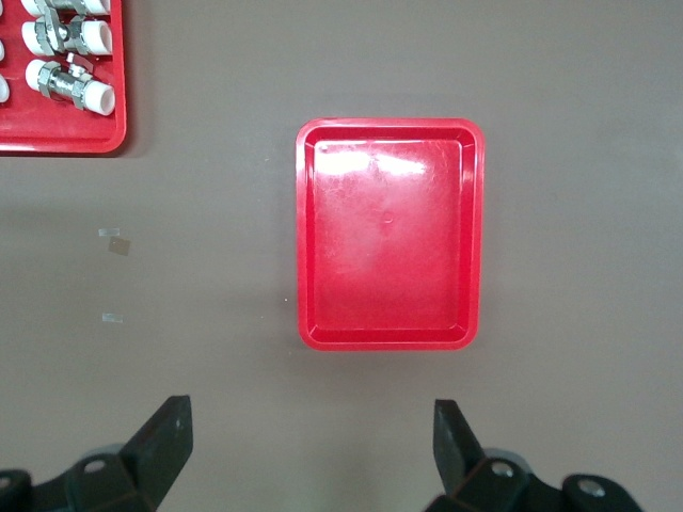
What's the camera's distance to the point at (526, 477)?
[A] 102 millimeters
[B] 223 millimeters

[A]

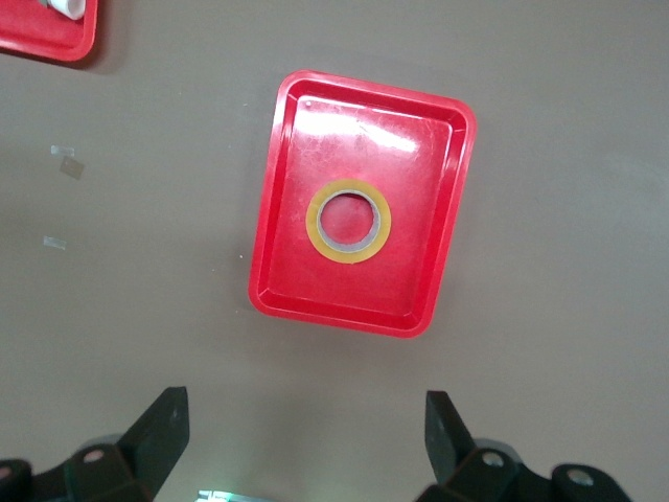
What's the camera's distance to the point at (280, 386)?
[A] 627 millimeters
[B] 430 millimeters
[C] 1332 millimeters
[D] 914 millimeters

[A]

